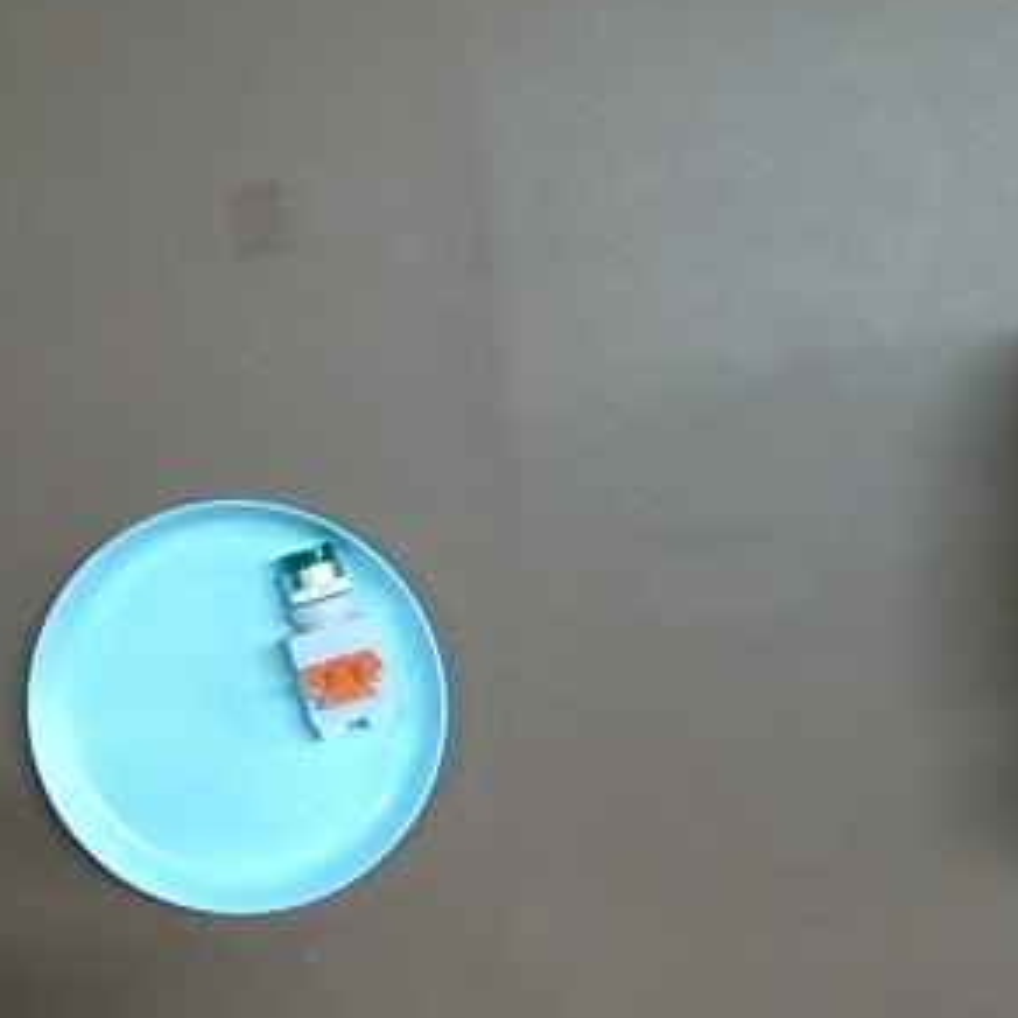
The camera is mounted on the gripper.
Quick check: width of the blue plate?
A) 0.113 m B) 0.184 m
B)
